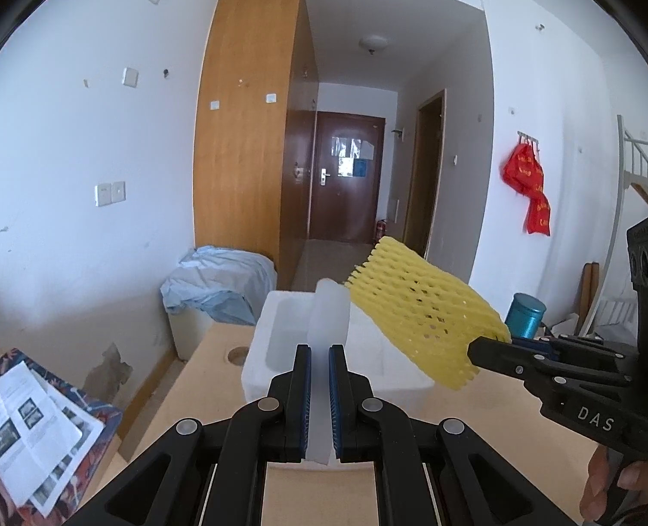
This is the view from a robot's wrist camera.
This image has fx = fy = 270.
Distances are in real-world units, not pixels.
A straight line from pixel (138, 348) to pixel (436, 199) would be 2.42 meters long.
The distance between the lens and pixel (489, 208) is 1.40 meters.
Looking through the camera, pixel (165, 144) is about 1.10 meters away.
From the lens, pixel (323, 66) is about 2.69 meters away.
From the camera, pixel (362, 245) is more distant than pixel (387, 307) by 3.86 meters.
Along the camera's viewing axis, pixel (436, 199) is 2.16 meters out.
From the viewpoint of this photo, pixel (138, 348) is 1.00 meters away.
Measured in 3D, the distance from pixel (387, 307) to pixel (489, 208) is 1.62 meters.
